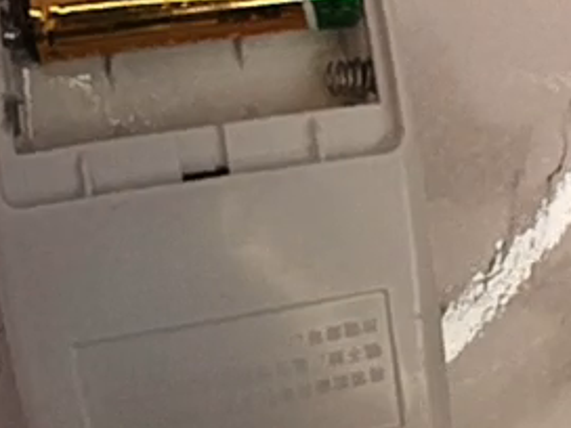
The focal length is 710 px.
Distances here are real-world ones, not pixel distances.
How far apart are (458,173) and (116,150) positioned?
0.053 m

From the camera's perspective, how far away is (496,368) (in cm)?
10.8

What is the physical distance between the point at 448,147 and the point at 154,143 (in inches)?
1.84

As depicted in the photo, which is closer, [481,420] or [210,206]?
[210,206]

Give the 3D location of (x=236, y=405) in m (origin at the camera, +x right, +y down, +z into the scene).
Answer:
(-0.006, 0.022, 0.081)

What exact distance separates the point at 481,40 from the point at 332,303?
50mm

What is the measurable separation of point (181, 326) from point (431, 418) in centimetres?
3.4

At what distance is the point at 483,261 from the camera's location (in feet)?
0.350

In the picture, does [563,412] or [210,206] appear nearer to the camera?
[210,206]

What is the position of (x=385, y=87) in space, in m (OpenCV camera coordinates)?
(0.012, -0.016, 0.087)

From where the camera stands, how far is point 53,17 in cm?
8.0

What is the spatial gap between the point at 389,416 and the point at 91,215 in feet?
0.142

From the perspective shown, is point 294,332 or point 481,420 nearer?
point 294,332

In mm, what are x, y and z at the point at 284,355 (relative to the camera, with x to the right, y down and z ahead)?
(0, 17, 82)

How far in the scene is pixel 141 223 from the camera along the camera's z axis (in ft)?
0.260

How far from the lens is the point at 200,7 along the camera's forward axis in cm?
8.4

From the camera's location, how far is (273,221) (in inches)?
3.23

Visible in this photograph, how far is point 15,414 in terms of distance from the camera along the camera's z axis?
0.094m

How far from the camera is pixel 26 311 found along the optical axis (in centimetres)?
7.7

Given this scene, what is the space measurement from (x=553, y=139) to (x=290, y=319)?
0.183ft

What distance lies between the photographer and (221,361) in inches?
3.17
